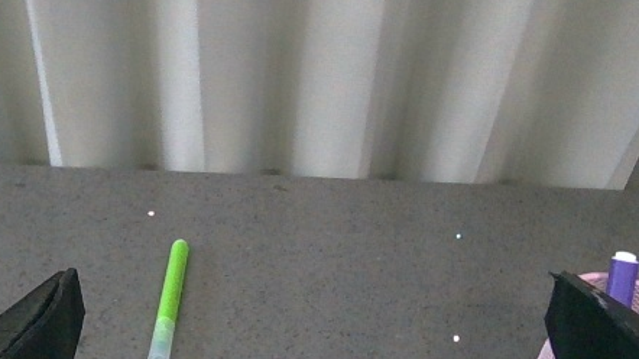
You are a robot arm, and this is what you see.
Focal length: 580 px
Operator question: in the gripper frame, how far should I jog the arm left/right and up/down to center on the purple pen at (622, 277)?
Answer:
9.0 in right, 6.9 in down
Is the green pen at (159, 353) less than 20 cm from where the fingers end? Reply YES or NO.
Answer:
NO
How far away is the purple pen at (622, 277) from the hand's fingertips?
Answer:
approx 14.0 in
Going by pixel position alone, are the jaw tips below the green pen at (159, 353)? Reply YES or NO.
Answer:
NO
